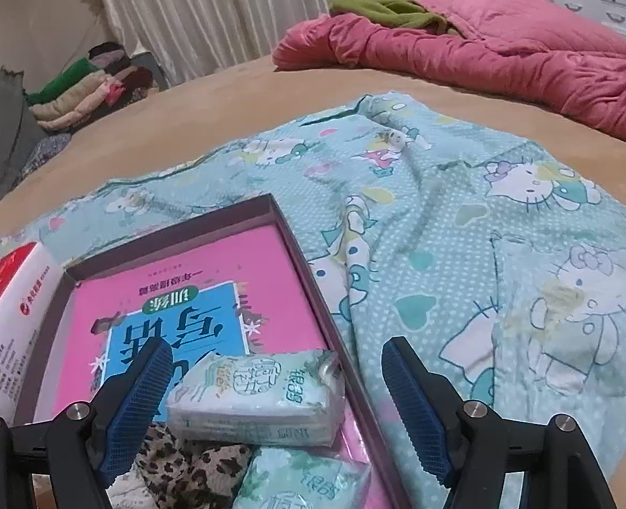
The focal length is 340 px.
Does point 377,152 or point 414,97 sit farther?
point 414,97

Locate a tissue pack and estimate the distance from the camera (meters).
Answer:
(259, 400), 0.132 meters

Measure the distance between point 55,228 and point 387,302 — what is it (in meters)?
0.545

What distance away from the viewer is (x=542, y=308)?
0.172 meters

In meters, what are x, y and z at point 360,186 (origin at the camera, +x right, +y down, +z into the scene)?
(0.044, -0.063, 0.307)

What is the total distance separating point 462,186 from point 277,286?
0.185 m

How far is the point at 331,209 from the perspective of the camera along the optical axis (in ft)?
1.011

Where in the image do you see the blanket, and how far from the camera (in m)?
[505,271], 0.203 m

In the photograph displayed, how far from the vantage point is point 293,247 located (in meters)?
0.254

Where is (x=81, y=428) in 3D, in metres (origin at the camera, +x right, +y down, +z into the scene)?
(-0.055, 0.043, 0.059)

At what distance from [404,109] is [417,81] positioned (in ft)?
0.858

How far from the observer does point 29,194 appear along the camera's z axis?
688mm

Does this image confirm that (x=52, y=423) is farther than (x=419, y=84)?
No

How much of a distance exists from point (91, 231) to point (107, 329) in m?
0.249

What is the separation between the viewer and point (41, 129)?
4.299 ft

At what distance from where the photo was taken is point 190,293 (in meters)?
0.255

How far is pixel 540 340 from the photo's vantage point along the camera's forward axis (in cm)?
15.9

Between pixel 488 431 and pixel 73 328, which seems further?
pixel 73 328

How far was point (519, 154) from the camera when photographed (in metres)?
0.296
